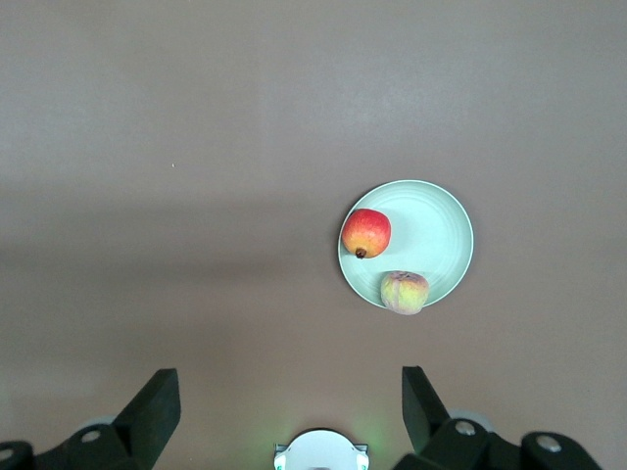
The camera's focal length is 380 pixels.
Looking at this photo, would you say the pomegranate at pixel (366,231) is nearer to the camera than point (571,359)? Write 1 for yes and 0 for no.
1
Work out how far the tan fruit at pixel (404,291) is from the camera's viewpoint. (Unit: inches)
approximately 23.3 in
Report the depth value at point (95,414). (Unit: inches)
approximately 29.0 in
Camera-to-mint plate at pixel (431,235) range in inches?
approximately 25.0 in
